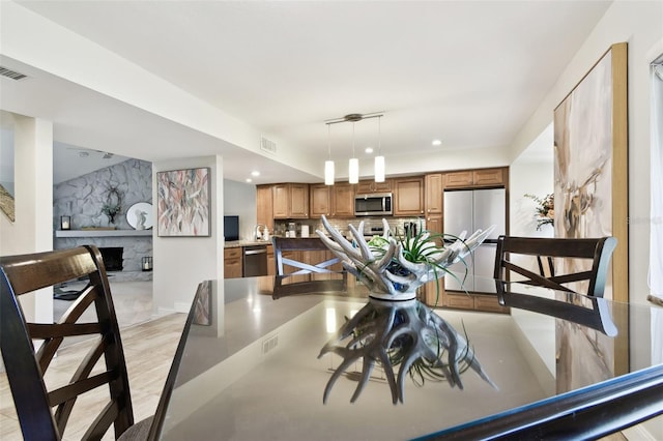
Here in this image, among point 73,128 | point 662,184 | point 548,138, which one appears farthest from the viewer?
point 548,138

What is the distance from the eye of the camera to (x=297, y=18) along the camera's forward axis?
1836 millimetres

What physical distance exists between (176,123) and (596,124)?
301cm

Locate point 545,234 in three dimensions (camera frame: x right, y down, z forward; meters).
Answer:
(3.11, 0.20, 4.48)

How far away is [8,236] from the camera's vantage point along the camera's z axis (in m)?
2.61

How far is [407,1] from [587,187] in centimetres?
154

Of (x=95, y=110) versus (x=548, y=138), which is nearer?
(x=95, y=110)

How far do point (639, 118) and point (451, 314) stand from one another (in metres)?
1.42

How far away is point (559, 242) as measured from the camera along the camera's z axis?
1359 millimetres

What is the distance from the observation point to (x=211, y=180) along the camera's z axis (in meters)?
3.82

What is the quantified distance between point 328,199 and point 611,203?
15.5 ft

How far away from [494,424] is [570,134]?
247cm

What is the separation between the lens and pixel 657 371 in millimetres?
509

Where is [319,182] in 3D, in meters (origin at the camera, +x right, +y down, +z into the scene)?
(-0.24, -0.75, 6.12)

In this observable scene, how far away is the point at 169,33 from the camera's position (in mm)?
1962

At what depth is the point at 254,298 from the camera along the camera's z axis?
1.24m

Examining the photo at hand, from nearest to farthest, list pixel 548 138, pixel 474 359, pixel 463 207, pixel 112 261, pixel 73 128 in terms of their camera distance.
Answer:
pixel 474 359
pixel 73 128
pixel 548 138
pixel 463 207
pixel 112 261

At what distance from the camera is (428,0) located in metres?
1.70

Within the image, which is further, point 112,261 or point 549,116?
point 112,261

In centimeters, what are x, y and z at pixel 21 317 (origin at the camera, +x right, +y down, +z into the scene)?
(-48, 15, 48)

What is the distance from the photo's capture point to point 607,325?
820 mm

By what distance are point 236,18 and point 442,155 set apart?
4.05m

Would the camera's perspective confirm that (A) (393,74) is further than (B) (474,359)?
Yes
